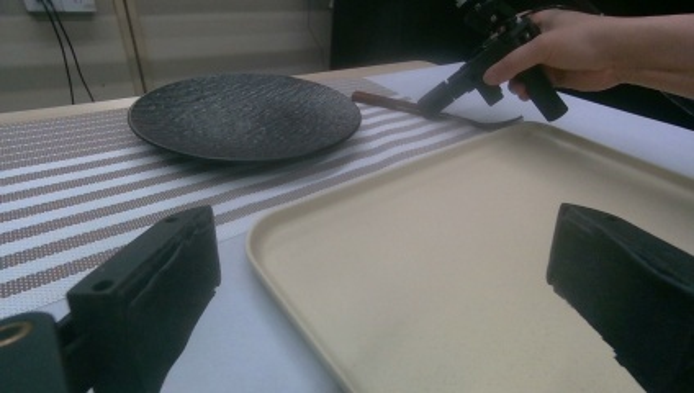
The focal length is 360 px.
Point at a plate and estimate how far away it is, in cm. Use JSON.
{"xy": [244, 115], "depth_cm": 36.4}
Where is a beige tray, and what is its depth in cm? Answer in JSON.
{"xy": [393, 246], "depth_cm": 22.9}
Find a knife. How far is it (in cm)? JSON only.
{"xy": [385, 102], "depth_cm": 43.9}
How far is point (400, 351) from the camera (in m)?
0.17
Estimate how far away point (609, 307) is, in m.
0.07
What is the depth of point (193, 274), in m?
0.08
